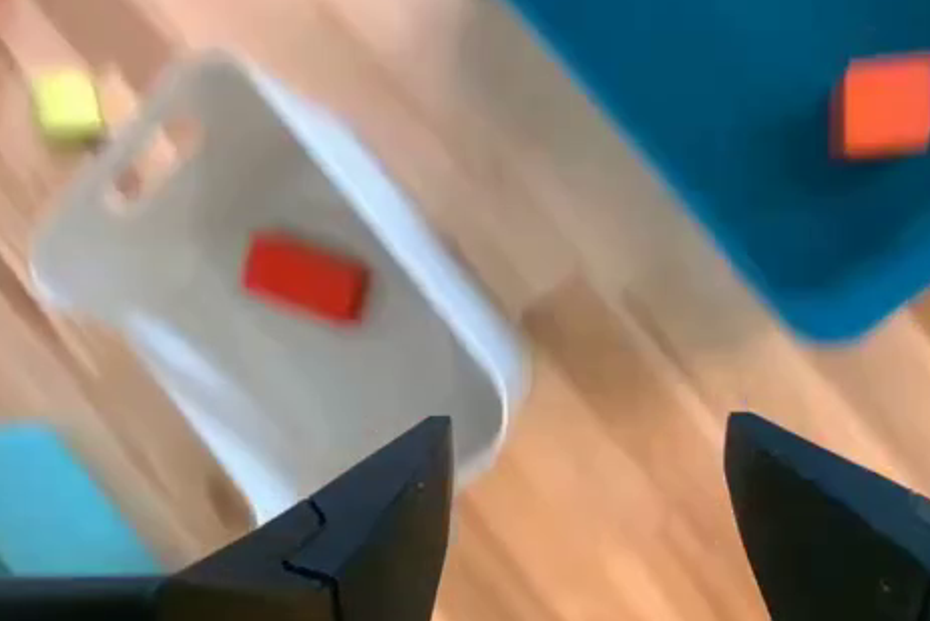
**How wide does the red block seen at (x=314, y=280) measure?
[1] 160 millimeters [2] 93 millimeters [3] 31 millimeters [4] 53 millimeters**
3

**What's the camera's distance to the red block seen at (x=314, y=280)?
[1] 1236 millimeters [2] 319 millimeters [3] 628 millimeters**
2

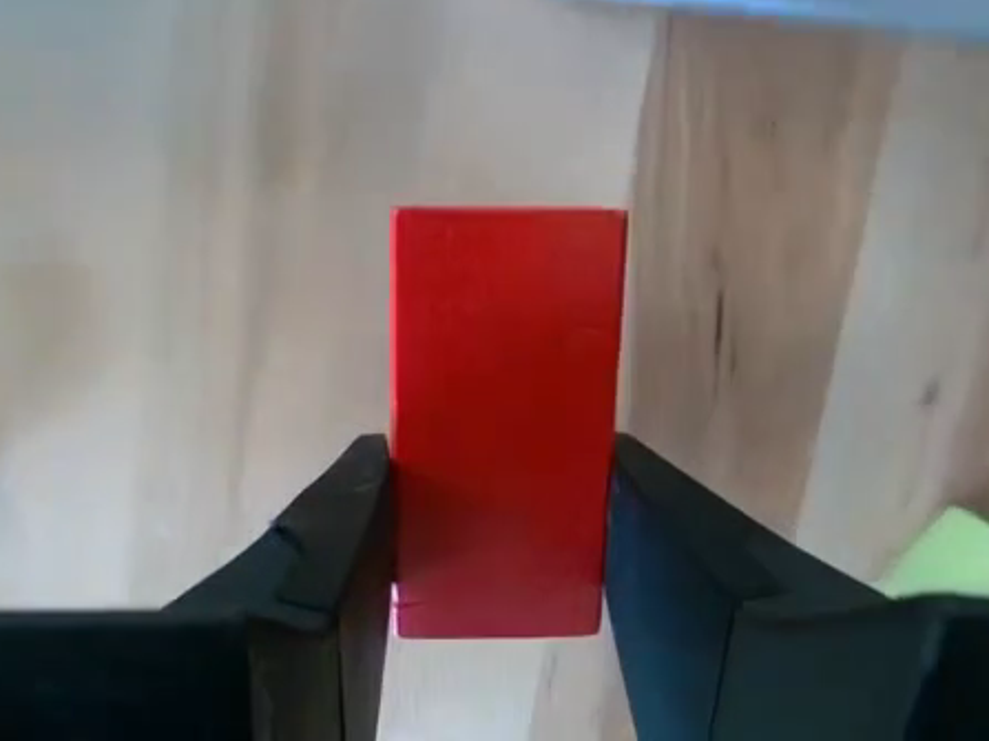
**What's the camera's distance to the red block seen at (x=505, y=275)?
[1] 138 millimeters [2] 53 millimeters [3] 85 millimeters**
3

